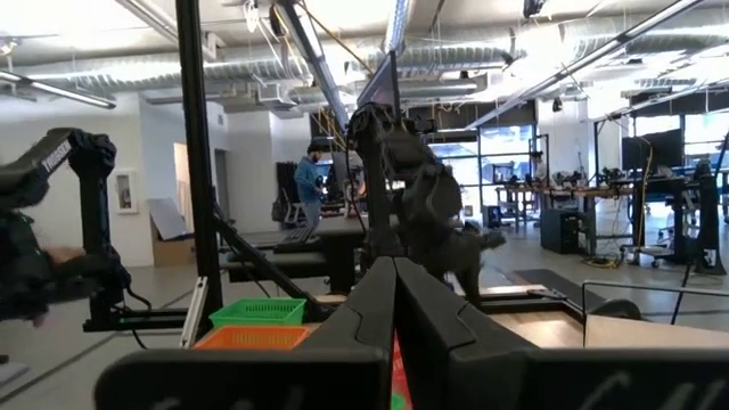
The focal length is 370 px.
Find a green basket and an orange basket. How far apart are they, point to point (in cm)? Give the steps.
Green basket: at (267, 306), depth ≈ 73.3 cm
Orange basket: at (281, 337), depth ≈ 60.1 cm
Gap across the image ≈ 6.0 cm
Depth gap = 73.3 - 60.1 = 13.2 cm
Distance = sqrt(gap across the image^2 + depth gap^2) = sqrt(6.0^2 + 13.2^2) = 14.5 cm
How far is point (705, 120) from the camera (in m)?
4.562
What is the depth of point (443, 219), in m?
0.455
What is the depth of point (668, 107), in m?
4.744
